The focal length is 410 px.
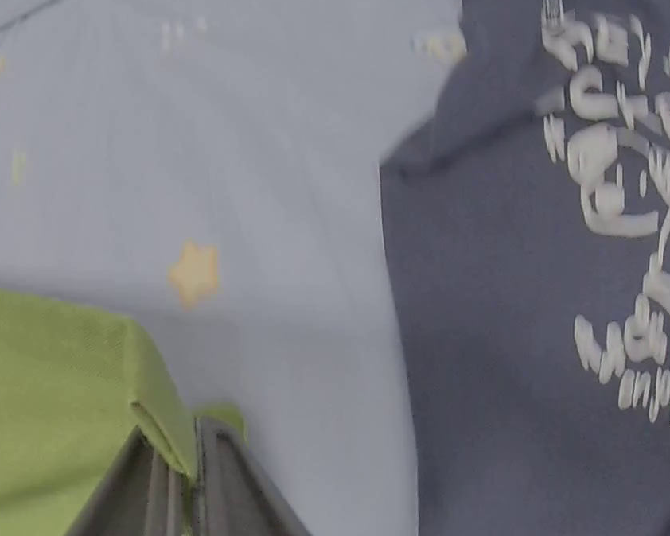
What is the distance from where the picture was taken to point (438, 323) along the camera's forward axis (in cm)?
20.6

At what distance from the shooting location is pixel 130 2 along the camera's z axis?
0.361m

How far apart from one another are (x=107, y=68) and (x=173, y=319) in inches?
10.51

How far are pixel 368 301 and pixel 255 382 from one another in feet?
0.225

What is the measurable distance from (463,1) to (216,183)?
0.740ft

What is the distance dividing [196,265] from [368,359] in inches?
4.29

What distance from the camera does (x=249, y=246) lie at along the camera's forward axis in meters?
0.234

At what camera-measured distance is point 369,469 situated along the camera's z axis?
186 millimetres

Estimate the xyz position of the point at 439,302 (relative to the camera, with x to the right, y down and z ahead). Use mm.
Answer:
(51, 17, 211)

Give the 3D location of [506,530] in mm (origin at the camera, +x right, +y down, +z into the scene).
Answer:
(79, 109, 167)

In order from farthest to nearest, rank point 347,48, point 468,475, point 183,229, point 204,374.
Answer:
1. point 347,48
2. point 183,229
3. point 204,374
4. point 468,475

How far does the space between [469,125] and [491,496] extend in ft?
0.594

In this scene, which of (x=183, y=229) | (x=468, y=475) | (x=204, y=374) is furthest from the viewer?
(x=183, y=229)

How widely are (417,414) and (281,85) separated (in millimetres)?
223

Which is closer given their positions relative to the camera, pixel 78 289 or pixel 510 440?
pixel 510 440

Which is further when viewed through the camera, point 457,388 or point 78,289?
point 78,289

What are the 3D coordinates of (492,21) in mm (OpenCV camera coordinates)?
(110, -148, 242)

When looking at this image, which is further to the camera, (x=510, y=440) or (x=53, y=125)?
(x=53, y=125)

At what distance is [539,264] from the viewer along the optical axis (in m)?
0.213

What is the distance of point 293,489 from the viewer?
0.184 meters

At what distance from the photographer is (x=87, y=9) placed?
0.378 metres

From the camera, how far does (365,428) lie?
0.193m

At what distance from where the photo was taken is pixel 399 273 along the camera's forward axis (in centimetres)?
21.9
